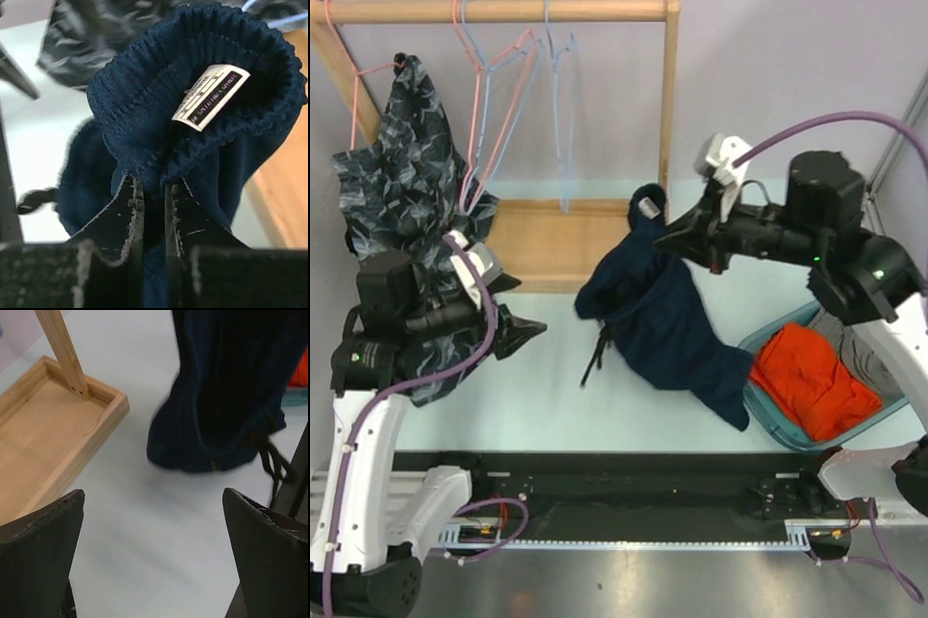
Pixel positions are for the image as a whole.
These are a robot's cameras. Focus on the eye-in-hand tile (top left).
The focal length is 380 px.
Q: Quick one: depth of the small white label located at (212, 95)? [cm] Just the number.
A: 12.2
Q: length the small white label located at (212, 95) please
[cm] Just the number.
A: 2.6
